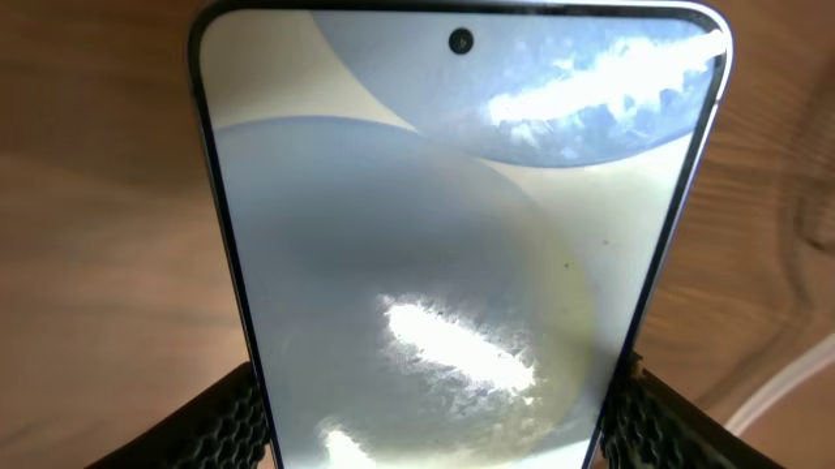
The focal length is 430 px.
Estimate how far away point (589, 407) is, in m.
0.090
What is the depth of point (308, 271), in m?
0.075
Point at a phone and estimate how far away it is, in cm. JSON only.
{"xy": [453, 141], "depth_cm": 6.3}
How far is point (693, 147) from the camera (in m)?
0.063
